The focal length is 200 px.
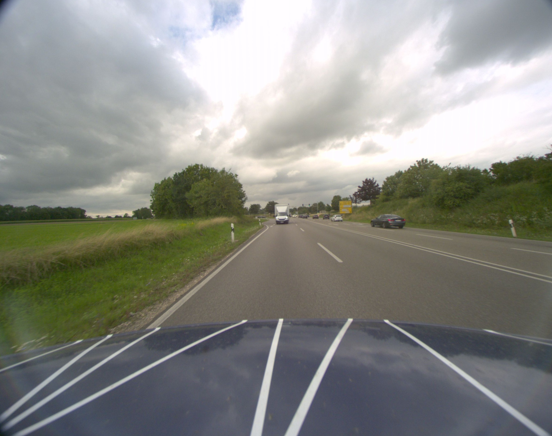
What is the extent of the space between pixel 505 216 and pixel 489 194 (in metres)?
4.99

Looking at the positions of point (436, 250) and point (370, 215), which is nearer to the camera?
point (436, 250)

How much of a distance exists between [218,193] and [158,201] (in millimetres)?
36533

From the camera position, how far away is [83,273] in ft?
19.6

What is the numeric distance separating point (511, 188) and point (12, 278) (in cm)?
3133

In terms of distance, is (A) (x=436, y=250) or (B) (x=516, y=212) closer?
(A) (x=436, y=250)

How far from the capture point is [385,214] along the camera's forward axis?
3575 centimetres

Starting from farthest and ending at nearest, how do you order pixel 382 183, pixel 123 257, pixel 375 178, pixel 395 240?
pixel 382 183 > pixel 375 178 > pixel 395 240 > pixel 123 257

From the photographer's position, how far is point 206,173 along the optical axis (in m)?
38.7

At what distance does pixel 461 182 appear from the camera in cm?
2135

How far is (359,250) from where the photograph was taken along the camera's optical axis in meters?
8.72

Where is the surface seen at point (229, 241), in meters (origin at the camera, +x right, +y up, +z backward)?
(-2.92, -1.49, -12.98)

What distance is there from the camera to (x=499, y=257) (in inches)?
276

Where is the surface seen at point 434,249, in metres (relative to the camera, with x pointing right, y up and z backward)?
(6.99, -1.38, -8.85)

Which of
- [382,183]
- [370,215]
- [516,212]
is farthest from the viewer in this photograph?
[382,183]

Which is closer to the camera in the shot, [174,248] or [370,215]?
[174,248]

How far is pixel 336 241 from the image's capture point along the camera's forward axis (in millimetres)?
11394

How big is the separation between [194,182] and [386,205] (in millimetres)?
37724

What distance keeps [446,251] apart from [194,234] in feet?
43.7

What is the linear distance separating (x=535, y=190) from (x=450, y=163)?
20262 millimetres

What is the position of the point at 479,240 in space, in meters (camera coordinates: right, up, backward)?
(11.56, -1.27, -11.33)

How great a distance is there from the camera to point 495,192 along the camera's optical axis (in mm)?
19060

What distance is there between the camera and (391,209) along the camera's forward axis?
35.9 m
